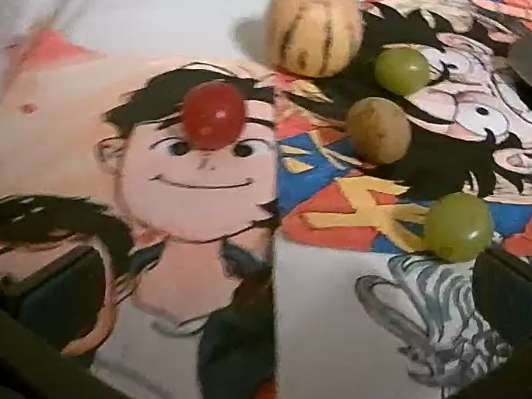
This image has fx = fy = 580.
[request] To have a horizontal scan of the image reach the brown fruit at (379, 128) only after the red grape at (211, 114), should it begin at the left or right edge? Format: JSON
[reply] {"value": "left"}
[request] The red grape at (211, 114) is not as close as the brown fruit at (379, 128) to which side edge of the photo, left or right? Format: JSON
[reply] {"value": "right"}
